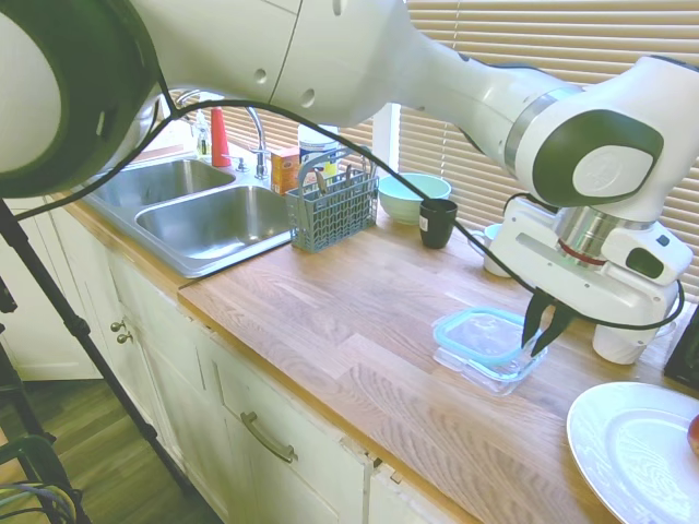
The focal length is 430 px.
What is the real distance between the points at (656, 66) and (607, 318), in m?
0.244
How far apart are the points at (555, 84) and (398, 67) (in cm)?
17.3
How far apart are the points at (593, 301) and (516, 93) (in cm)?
23.6
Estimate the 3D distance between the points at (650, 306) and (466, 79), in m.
0.283
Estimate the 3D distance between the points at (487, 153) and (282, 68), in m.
0.252
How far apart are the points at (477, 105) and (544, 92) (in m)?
0.070
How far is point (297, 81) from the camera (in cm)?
25.1
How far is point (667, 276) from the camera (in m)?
0.386
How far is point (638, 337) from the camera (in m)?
0.433
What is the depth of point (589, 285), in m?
0.456
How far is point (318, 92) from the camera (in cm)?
25.8
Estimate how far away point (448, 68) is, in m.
0.385
